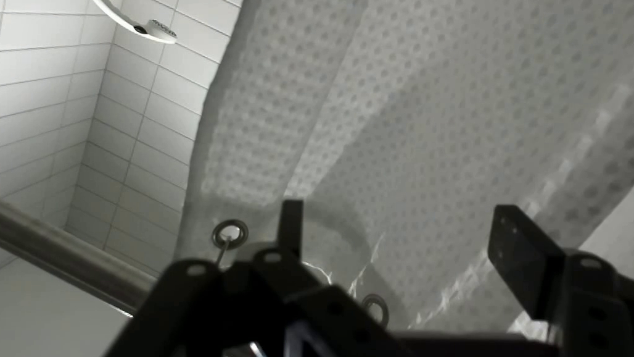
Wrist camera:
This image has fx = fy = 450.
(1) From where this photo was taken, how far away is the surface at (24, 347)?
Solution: 106.1 centimeters
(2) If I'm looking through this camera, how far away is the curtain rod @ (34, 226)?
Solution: 27.9 centimeters
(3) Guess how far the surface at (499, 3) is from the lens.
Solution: 21.0 centimeters
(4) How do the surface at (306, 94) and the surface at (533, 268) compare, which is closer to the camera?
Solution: the surface at (533, 268)
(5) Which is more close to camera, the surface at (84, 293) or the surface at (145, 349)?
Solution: the surface at (145, 349)
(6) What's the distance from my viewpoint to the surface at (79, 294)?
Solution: 123.8 centimeters
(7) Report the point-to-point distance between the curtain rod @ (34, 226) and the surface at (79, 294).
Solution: 110.8 centimeters
